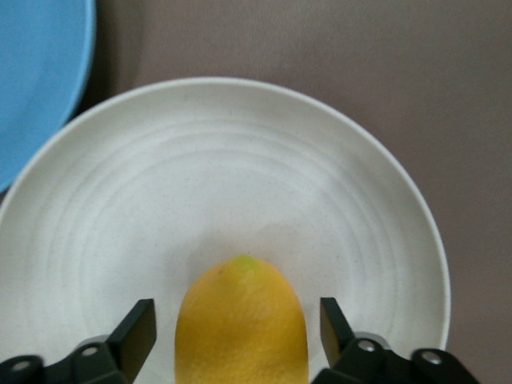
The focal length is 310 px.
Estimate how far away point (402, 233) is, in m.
0.148
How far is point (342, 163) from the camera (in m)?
0.147
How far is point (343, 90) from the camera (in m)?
0.156
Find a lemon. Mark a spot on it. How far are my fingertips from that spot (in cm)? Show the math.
Where the fingertips would meet: pixel (237, 305), depth ≈ 16.4 cm
Lemon: pixel (241, 327), depth ≈ 12.0 cm
Ahead = object depth - fingertip depth = 12.0 - 16.4 = -4.4 cm
Right of the fingertips ≈ 0.4 cm
Down from the fingertips ≈ -0.7 cm
Straight-line distance = √(ahead² + right² + down²) = √((-4.4)² + 0.4² + (-0.7)²) = 4.5 cm
